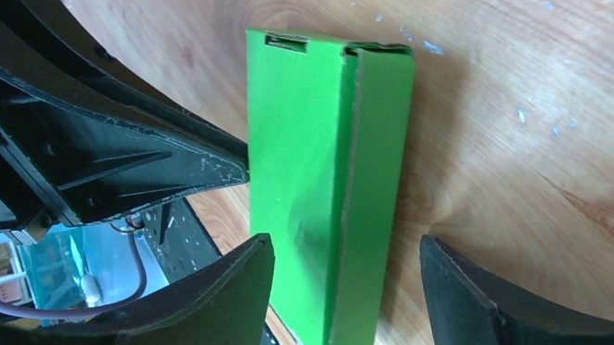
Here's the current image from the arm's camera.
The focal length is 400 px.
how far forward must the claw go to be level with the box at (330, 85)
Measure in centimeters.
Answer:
1.9 centimeters
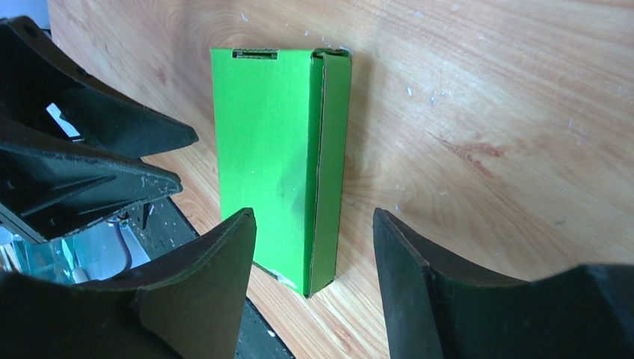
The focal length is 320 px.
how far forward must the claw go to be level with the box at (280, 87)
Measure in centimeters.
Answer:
4.5 centimeters
